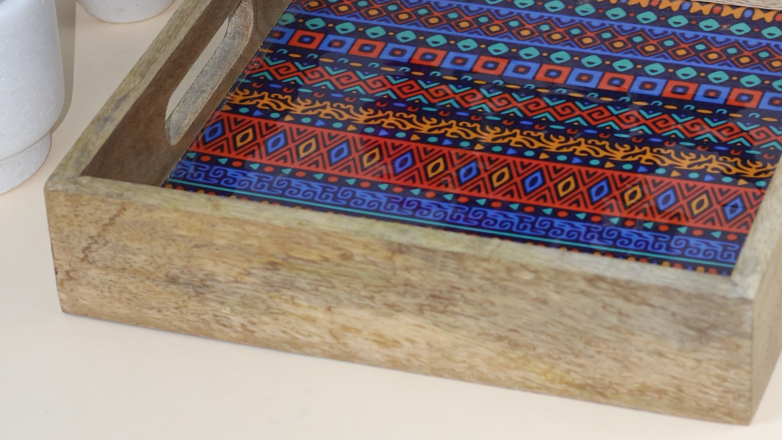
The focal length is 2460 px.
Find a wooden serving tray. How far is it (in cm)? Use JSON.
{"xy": [467, 267], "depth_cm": 88.6}
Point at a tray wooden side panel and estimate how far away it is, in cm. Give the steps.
Position in the image: (404, 299)
Edges: (53, 235), (749, 358)
Span in pixels = sqrt((749 - 53)**2 + (358 - 235)**2) = 707 px
True span ~ 25.9 cm
Distance from the camera = focal length * true span / span in pixels = 2460 * 25.9 / 707 = 90.1 cm
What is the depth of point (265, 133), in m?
1.006
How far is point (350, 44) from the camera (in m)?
1.061
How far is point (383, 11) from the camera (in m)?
1.083
